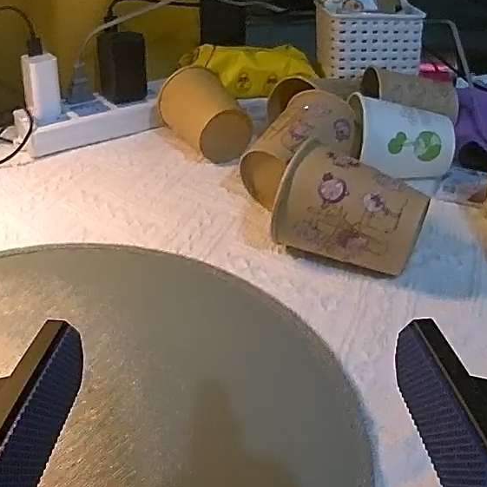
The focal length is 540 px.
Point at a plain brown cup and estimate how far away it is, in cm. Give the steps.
Position in the image: (207, 115)
Endpoints: (178, 137), (232, 95)
Apparent span = √((232 - 178)² + (137 - 95)²) = 68 px
Real span ≈ 6.1 cm
Distance from the camera = focal length · real span / apparent span = 540 · 6.1 / 68 = 48.4 cm
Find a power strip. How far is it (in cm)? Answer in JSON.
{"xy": [90, 128], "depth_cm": 50.1}
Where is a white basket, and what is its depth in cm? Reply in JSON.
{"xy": [368, 37], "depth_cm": 51.2}
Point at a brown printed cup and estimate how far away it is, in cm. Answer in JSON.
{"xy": [355, 215], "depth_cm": 31.6}
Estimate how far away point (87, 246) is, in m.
0.36
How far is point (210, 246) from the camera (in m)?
0.36
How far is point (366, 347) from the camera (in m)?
0.28
